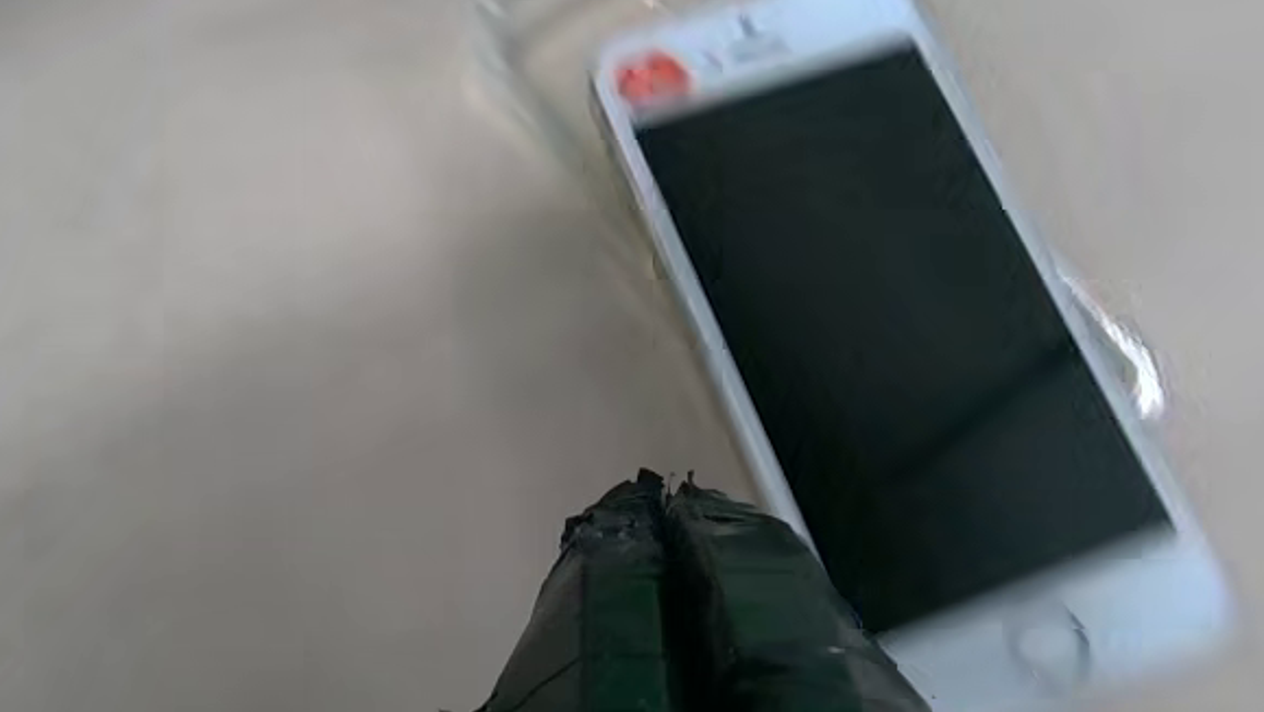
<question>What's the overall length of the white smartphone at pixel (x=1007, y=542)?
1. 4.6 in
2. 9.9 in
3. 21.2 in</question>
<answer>1</answer>
